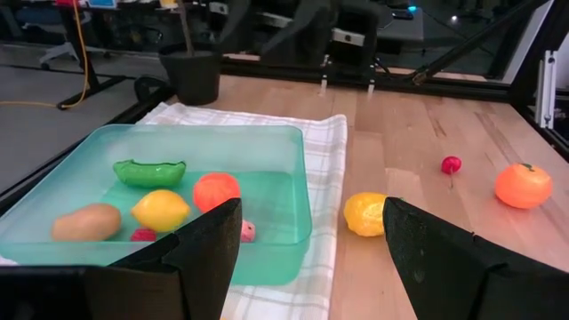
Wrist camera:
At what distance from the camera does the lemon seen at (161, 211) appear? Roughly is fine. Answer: From the lens, the lemon seen at (161, 211) is about 283 mm away.
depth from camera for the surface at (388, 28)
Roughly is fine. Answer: The z-distance from the camera to the surface at (388, 28) is 903 mm.
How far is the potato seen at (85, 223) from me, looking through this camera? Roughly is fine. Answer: The potato seen at (85, 223) is at a depth of 262 mm.
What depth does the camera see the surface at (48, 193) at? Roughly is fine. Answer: The range from the camera to the surface at (48, 193) is 275 mm.
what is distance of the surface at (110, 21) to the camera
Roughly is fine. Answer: Relative to the camera, the surface at (110, 21) sits at a depth of 3312 mm.
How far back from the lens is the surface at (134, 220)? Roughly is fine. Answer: The range from the camera to the surface at (134, 220) is 319 mm.
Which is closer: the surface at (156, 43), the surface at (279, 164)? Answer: Between the surface at (156, 43) and the surface at (279, 164), the one closer to the camera is the surface at (279, 164).
